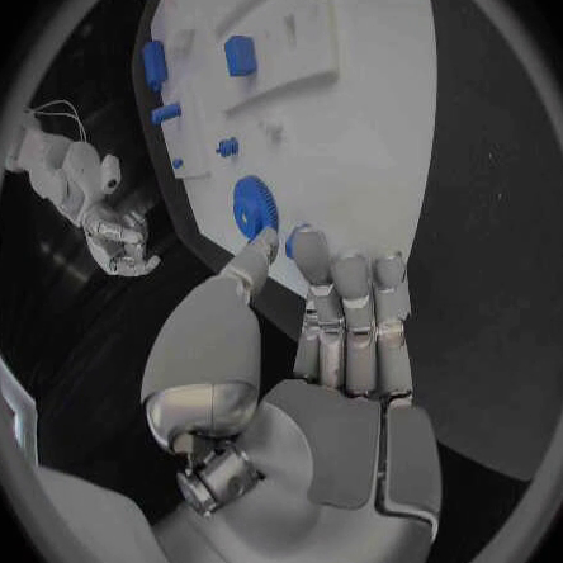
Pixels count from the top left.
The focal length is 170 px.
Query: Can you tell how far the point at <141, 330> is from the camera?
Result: about 69.4 cm
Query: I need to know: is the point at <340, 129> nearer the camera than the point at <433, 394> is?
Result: yes
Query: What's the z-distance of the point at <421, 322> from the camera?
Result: about 11.7 cm
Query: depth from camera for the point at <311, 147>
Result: about 10.5 cm
